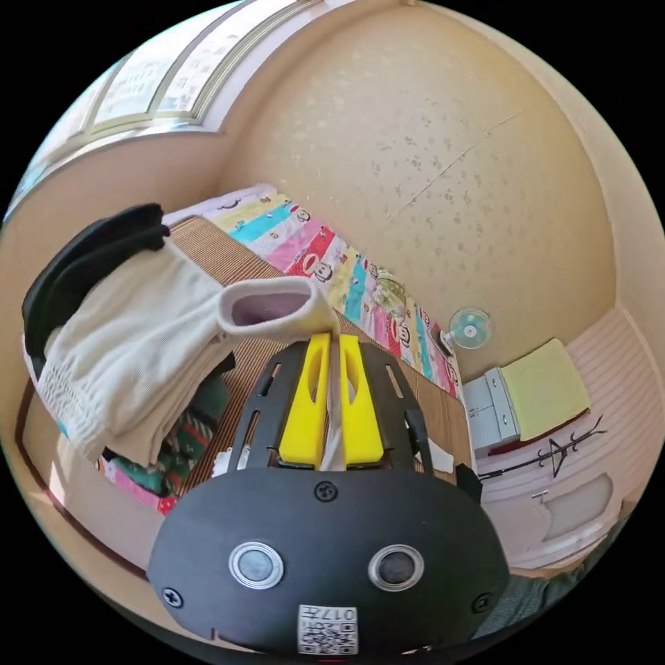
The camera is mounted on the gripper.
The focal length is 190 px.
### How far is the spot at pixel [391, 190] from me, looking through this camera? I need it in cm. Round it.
It's about 133 cm away.

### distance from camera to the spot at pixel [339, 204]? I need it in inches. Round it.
Maybe 59 in.

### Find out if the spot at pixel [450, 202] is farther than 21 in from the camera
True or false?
True.

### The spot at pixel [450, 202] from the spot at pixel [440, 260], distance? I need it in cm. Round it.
Roughly 59 cm in a straight line.

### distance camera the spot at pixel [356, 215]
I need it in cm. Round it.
It's 154 cm away.

